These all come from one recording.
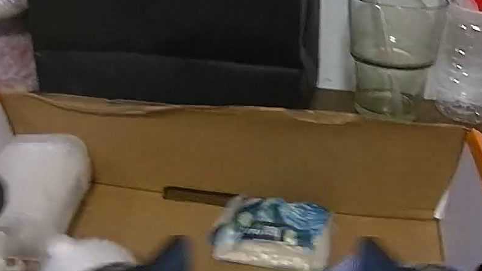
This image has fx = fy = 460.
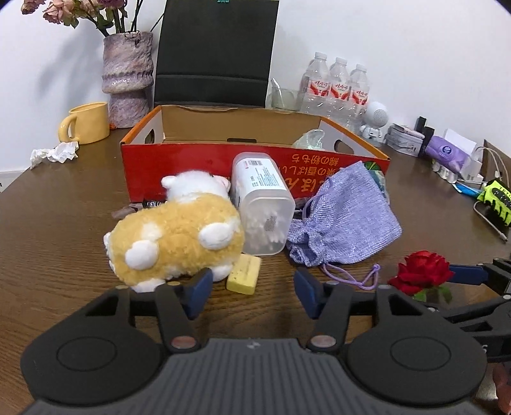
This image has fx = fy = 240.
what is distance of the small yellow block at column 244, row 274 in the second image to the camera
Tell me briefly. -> About 177 millimetres from the camera.
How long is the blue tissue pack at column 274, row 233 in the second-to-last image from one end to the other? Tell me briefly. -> close to 66 millimetres
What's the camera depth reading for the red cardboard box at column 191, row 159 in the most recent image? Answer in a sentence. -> That's 238 millimetres.
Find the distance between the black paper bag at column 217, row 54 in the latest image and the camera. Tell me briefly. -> Roughly 430 millimetres from the viewpoint.
